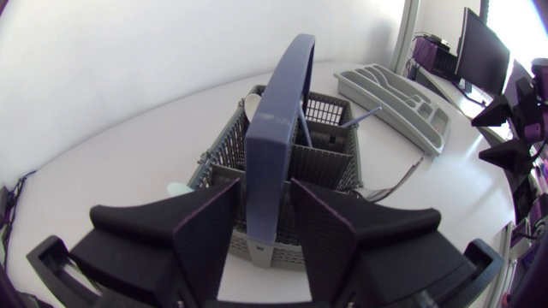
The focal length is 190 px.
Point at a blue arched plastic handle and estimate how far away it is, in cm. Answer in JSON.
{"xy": [271, 128], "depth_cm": 7.2}
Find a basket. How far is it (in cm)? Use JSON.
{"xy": [324, 166], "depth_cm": 21.2}
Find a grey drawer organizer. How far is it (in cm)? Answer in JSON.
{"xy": [372, 85], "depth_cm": 48.7}
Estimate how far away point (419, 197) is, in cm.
26.6
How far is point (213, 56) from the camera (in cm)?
49.3
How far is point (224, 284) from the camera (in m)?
0.184
